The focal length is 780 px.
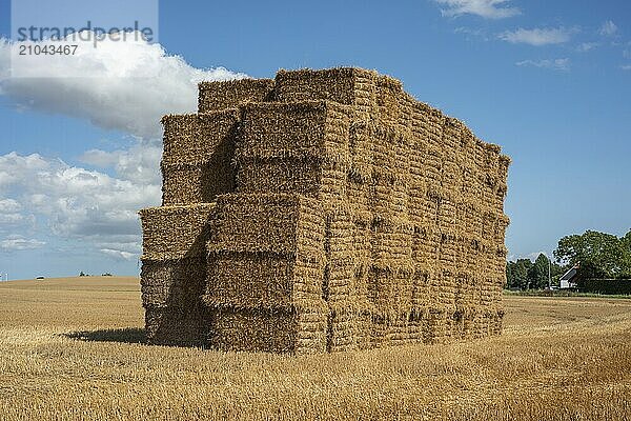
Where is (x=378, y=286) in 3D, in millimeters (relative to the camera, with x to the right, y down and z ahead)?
(1306, 1592, 16375)

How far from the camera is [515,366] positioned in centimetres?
1262

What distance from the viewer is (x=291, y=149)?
15.5 m

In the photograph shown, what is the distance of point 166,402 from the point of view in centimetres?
894

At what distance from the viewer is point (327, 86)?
53.9ft

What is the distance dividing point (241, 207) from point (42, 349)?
4620mm

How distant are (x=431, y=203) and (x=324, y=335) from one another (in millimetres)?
4796

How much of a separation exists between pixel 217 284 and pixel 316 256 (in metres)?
1.96

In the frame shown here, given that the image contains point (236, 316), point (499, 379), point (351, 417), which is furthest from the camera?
point (236, 316)

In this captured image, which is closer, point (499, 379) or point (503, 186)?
point (499, 379)

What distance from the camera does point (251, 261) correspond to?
48.1ft

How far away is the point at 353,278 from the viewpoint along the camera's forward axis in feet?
51.6

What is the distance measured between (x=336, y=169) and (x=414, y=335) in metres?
4.39

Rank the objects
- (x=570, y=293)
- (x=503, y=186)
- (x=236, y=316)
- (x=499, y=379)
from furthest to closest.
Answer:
(x=570, y=293), (x=503, y=186), (x=236, y=316), (x=499, y=379)

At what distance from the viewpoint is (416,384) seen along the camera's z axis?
1076 centimetres

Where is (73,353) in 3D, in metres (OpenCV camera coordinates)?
(-4.39, 2.58, 14.20)

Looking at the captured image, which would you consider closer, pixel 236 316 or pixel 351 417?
pixel 351 417

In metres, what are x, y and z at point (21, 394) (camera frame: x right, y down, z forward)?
(-3.69, 2.30, 9.84)

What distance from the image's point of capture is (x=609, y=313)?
126ft

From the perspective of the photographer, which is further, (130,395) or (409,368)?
(409,368)

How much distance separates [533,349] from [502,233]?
25.3 ft

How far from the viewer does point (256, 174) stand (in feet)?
51.7

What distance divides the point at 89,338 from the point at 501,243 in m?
11.7
